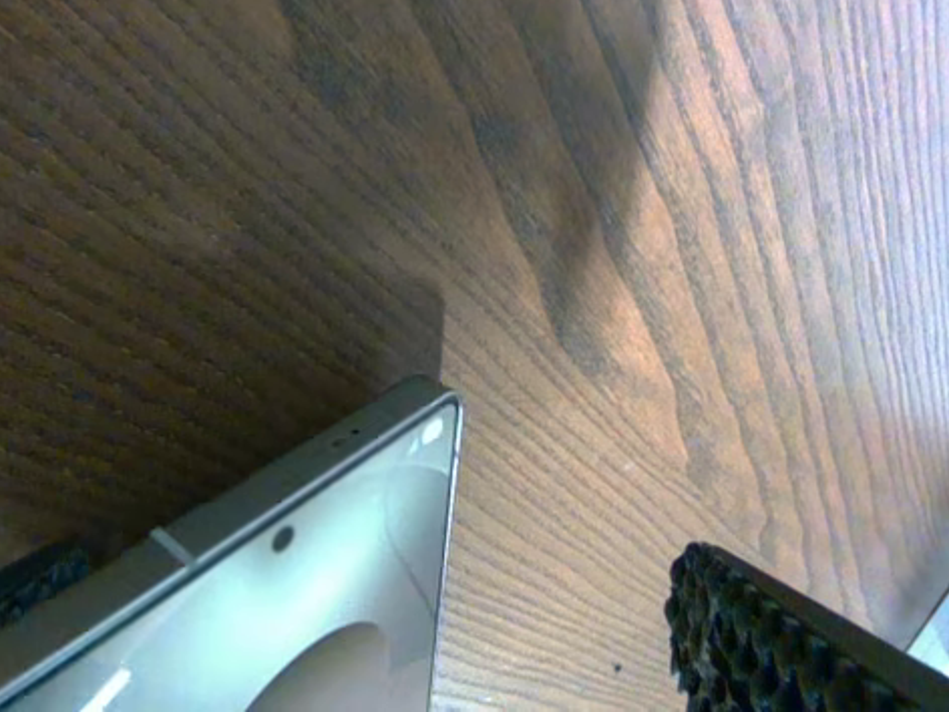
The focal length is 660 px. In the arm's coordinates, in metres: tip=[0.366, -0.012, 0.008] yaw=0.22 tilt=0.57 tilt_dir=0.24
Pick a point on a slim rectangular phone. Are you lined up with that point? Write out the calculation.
Slim rectangular phone: pixel (264, 610)
Where the gripper would land: (363, 564)
Offset right in the picture ≈ -0.018 m
Offset up in the picture ≈ 0.004 m
Picture right, in the arm's axes = (cos(yaw), sin(yaw)) = (cos(0.22), sin(0.22)) = (0.976, 0.218)
Picture up, in the arm's axes = (-sin(yaw), cos(yaw)) = (-0.218, 0.976)
Move = offset right · picture right + offset up · picture up = -0.018 · (0.976, 0.218) + 0.004 · (-0.218, 0.976) = (-0.018, 0.000) m
New position = tip + move = (0.366, -0.012) + (-0.018, 0.000) = (0.348, -0.012) m
Distance to move = √((-0.018)² + 0.000²) = 0.018 m
Lined up (within 0.02 m)? 0.018 < 0.02, so yes
